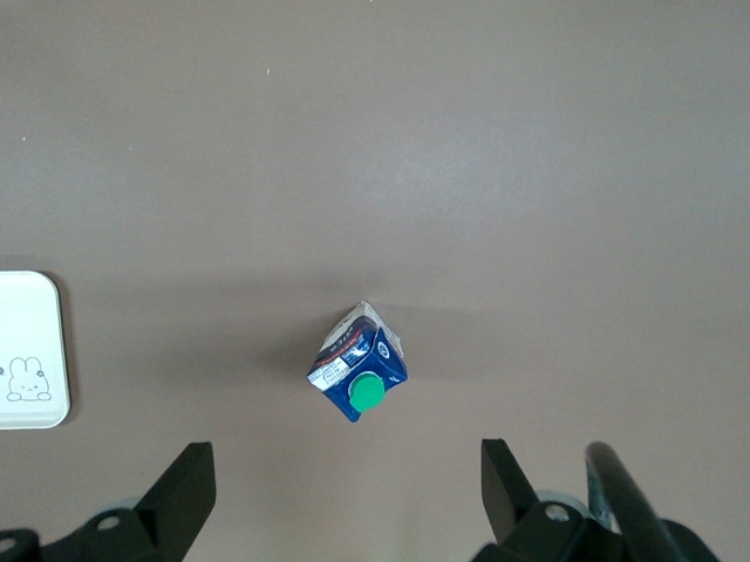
Operator: Are my finger tips less than 20 inches off from the milk at <358, 367>? True or false?
Robot: True
